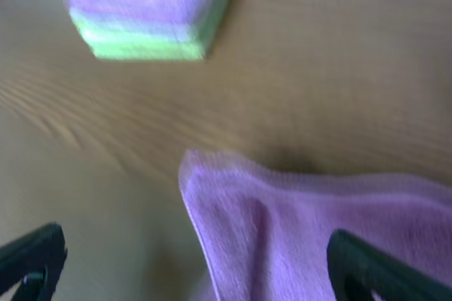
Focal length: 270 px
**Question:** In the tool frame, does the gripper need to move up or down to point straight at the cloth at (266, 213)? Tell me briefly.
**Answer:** Shift down.

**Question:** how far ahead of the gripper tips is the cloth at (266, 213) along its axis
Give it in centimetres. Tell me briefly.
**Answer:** Close to 7.6cm.

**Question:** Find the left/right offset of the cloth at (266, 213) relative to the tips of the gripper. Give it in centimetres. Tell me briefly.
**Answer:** 4.8cm to the right or so.

